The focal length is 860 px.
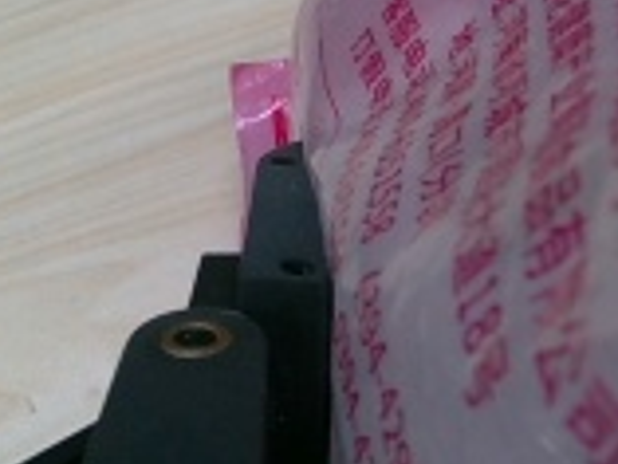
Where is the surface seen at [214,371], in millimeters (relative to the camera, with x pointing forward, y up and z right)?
(74, -12, -8)

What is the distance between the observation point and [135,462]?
63 millimetres

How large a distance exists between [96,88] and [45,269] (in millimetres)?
54

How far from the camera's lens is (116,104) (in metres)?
0.22

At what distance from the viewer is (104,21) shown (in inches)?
9.47

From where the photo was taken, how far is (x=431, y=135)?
9.0 cm

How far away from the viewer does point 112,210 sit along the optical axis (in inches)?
8.05

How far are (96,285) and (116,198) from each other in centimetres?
2.3

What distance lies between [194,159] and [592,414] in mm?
158

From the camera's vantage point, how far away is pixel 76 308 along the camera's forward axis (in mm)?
192

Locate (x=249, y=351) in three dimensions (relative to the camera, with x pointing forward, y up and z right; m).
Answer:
(0.077, -0.011, -0.005)

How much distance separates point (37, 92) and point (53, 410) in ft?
0.30

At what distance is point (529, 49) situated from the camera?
8.1 cm

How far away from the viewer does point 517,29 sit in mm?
84

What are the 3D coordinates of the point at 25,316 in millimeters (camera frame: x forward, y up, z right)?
(194, -19, -63)

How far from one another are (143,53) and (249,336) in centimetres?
16.6

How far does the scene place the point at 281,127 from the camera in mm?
191
